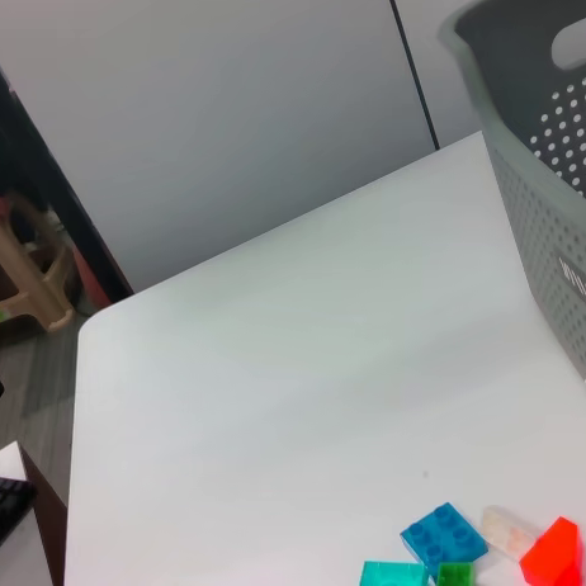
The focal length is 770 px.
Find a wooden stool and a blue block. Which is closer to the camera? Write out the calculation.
Wooden stool: pixel (41, 299), depth ~ 262.9 cm
Blue block: pixel (442, 538), depth ~ 38.3 cm
Depths: 38.3 < 262.9
Closer: blue block
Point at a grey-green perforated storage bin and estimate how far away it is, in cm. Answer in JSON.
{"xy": [577, 135], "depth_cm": 49.9}
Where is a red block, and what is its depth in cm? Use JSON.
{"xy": [552, 563], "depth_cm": 34.3}
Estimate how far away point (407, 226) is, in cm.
66.9
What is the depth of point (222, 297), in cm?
70.1
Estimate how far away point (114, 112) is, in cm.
81.8
